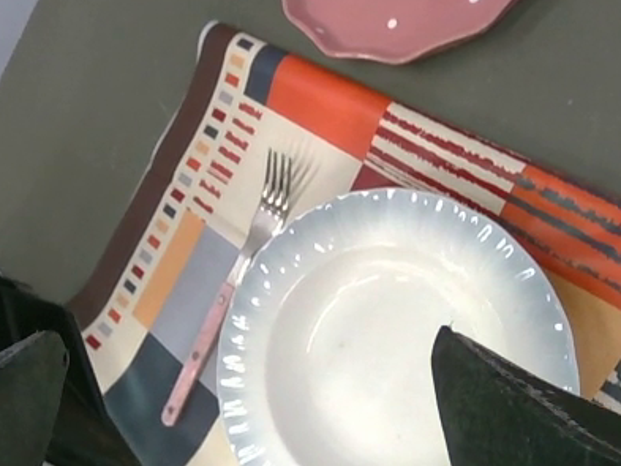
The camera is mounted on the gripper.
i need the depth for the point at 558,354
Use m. 0.303 metres
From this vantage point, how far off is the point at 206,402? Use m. 0.438 metres
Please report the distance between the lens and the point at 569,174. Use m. 0.352 metres
